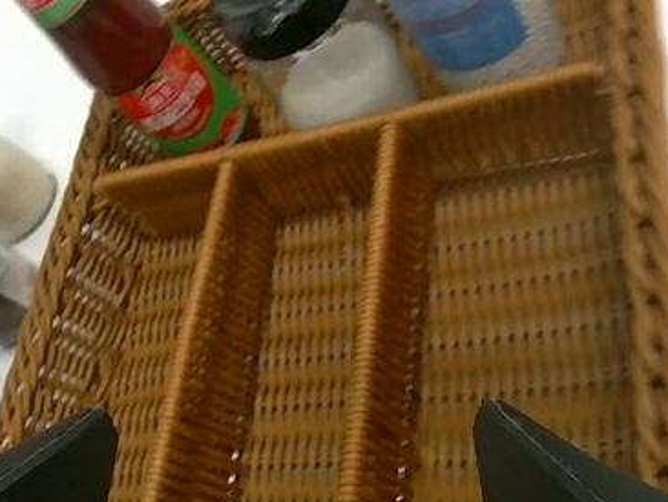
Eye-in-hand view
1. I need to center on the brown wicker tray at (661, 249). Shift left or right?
right
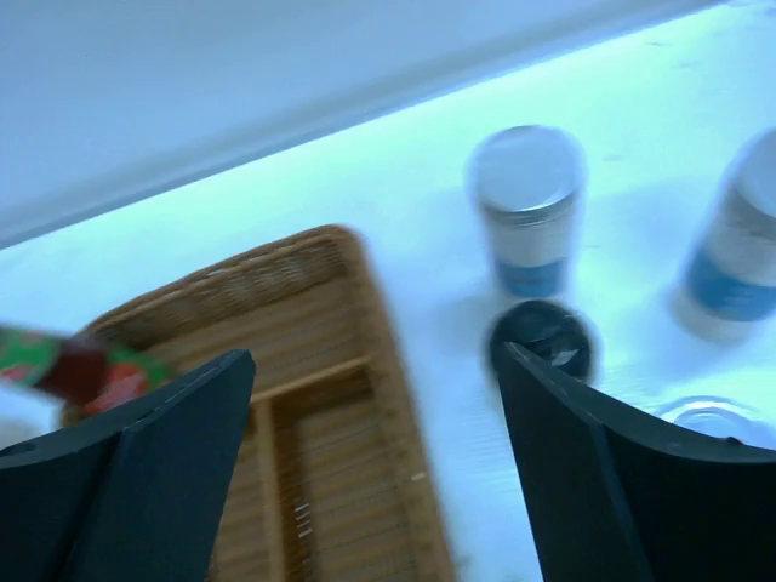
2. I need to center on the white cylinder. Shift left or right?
right
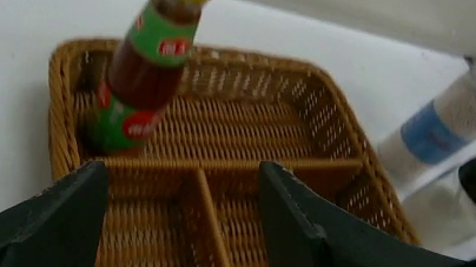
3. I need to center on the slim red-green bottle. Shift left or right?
left
